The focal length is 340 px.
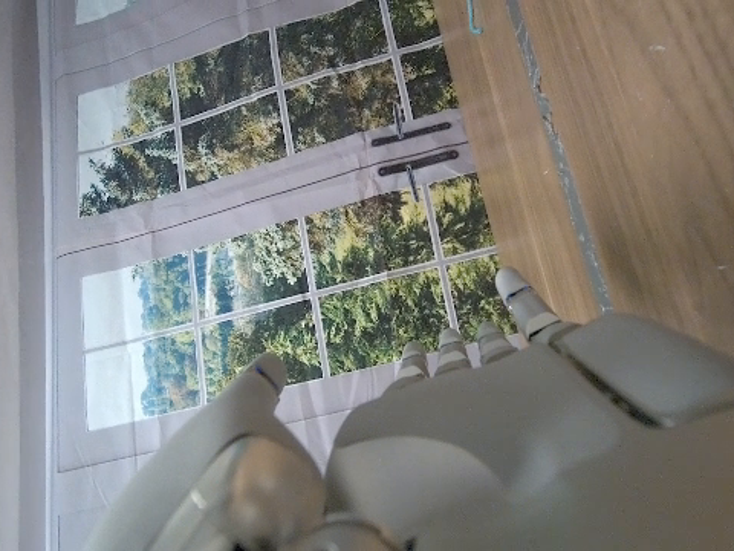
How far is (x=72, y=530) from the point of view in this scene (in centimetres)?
53.6

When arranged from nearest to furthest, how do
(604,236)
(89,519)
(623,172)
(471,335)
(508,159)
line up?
(623,172) → (604,236) → (508,159) → (471,335) → (89,519)

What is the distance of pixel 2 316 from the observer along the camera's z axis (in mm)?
634

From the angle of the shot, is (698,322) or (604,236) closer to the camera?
(698,322)

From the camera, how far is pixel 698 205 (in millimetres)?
128

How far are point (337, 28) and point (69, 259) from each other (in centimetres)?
59.6

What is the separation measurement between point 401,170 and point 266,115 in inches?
9.97

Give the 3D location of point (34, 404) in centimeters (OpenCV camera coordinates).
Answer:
(-54.9, 19.8, 59.3)

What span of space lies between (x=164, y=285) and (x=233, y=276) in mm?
123

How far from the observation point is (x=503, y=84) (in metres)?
0.32

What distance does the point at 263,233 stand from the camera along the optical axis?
1.848ft

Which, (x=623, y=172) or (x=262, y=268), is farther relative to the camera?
(x=262, y=268)

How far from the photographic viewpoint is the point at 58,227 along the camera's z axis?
2.115ft

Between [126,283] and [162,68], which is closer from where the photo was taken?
[126,283]

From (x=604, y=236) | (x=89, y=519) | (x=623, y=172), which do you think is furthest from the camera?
(x=89, y=519)

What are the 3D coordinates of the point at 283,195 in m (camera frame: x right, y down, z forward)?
(-0.134, -0.119, 0.566)

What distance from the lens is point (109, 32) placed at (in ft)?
2.32

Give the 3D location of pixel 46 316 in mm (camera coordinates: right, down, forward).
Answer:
(-550, 65, 619)

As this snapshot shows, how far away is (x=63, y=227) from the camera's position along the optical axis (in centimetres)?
64.3

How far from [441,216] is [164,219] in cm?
46.8

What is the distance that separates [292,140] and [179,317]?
1.065 ft

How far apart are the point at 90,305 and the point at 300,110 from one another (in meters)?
0.47

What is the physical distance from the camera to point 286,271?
54.5 centimetres
